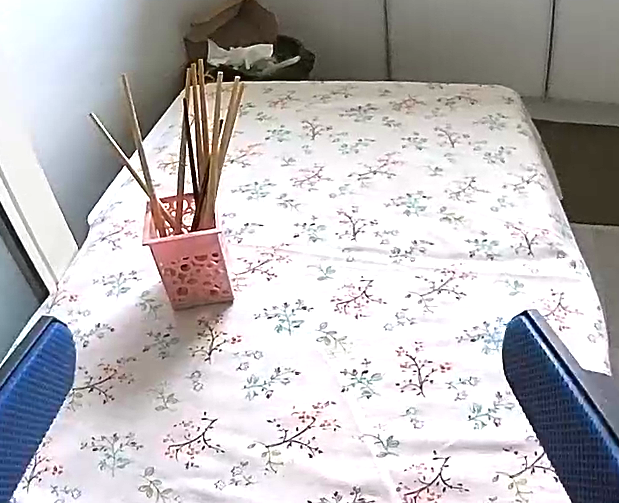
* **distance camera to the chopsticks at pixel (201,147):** 518 mm.
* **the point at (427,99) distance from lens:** 798 mm.
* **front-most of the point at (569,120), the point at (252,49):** The point at (252,49).
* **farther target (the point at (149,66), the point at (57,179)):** The point at (149,66).
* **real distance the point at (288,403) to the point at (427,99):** 541 mm.
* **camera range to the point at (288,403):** 459 mm.
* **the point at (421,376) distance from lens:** 465 mm.
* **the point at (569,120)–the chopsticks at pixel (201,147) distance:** 1080 mm.
